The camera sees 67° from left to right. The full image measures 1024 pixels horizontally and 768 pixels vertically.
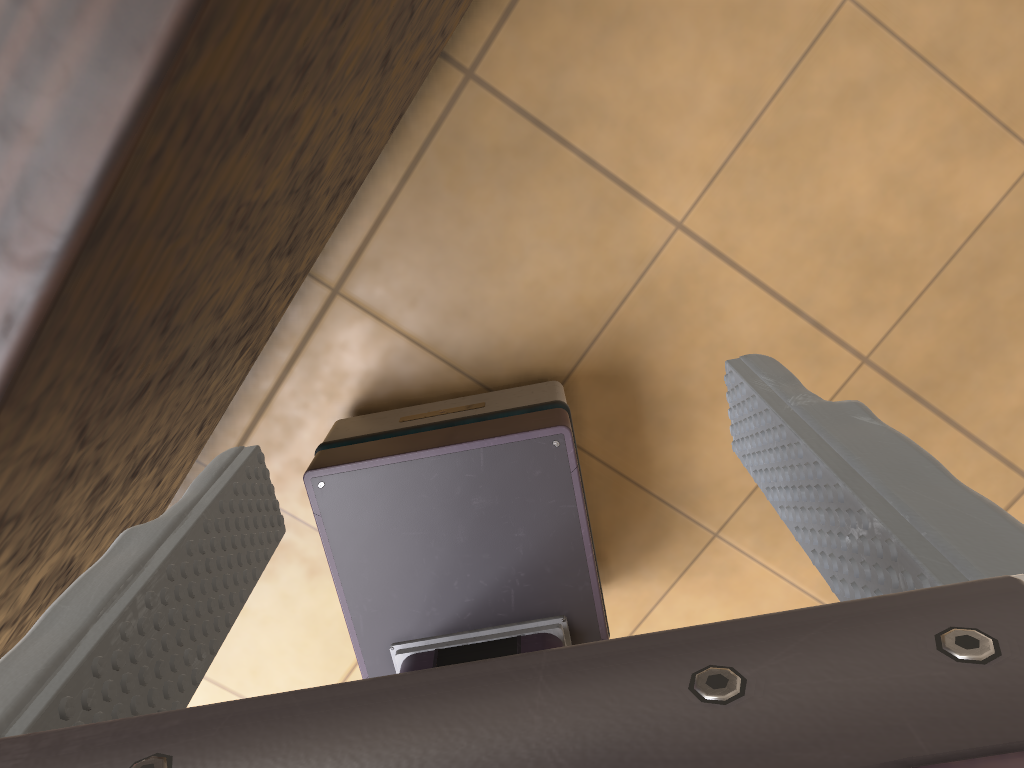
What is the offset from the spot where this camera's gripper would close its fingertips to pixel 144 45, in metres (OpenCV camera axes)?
(-0.167, -0.172, 0.172)

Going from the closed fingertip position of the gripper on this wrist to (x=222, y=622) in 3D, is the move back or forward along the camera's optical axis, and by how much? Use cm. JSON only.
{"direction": "back", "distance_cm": 3.6}

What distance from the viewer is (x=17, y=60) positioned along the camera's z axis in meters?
0.36

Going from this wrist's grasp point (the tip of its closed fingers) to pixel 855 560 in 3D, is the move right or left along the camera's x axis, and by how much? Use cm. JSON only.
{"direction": "right", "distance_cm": 5.5}

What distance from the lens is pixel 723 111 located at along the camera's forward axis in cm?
117.8

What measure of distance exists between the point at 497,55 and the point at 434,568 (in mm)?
772

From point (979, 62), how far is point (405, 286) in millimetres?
941

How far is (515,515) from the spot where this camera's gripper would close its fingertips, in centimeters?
95.1

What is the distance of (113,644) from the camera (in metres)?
0.12

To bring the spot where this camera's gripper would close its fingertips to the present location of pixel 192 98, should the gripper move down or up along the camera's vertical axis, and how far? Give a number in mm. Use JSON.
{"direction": "up", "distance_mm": 166}

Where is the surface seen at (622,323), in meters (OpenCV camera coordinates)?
(0.184, -0.101, 1.280)

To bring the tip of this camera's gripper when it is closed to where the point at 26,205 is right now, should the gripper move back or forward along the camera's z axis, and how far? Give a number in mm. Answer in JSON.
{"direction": "forward", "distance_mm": 194}

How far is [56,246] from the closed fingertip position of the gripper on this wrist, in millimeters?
313

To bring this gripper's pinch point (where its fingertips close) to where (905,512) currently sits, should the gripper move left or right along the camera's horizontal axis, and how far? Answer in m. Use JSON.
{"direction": "right", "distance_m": 0.056}

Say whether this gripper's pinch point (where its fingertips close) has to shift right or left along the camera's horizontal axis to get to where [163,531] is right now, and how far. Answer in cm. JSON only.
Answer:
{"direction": "left", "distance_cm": 6.1}

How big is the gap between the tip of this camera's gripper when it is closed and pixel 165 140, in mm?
320

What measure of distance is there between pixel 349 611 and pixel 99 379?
71.1 centimetres

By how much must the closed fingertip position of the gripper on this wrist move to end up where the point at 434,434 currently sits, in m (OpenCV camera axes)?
(-0.111, 0.059, 0.954)

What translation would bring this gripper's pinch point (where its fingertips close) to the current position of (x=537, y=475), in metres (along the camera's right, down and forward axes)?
(0.040, 0.115, 0.915)

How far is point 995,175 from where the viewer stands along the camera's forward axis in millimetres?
1209
